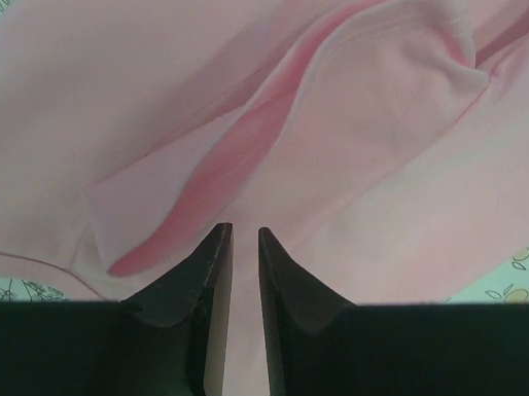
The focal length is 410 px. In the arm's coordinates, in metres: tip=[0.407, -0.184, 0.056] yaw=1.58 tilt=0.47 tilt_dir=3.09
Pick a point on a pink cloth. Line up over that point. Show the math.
Pink cloth: at (252, 82)
Going straight down, the gripper lands at: (241, 199)
Gap right in the image ≈ 0.004 m
Gap up in the image ≈ 0.048 m
Image right, in the arm's axes = (cos(yaw), sin(yaw)) = (cos(1.58), sin(1.58)) = (-0.009, 1.000)
Image up, in the arm's axes = (-sin(yaw), cos(yaw)) = (-1.000, -0.009)
Move = gap right * image right + gap up * image up = 0.004 * (-0.009, 1.000) + 0.048 * (-1.000, -0.009) = (-0.048, 0.004) m
New position = tip + move = (0.407, -0.184) + (-0.048, 0.004) = (0.359, -0.180) m
Distance to move = sqrt((-0.048)^2 + 0.004^2) = 0.048 m
Already lined up (within 0.02 m)? 0.048 >= 0.02, so no
